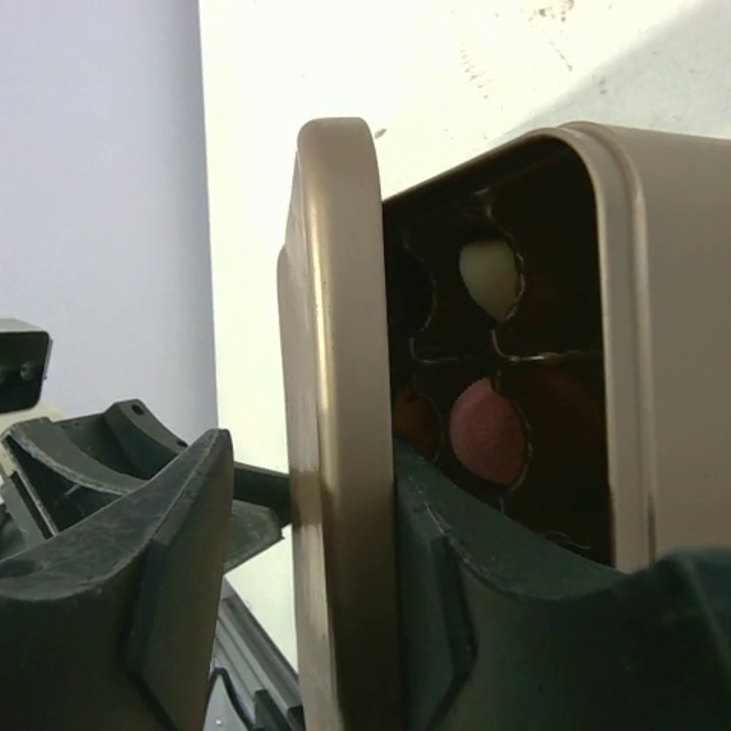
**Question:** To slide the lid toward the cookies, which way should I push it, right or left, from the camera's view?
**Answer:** right

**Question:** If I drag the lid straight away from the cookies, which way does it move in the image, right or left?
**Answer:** left

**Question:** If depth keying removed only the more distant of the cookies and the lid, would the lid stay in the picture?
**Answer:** yes

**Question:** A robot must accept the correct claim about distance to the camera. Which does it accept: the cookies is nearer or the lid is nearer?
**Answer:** the lid is nearer

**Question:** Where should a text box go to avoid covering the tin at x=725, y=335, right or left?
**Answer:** left

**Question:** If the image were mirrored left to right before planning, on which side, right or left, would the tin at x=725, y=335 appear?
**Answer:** left

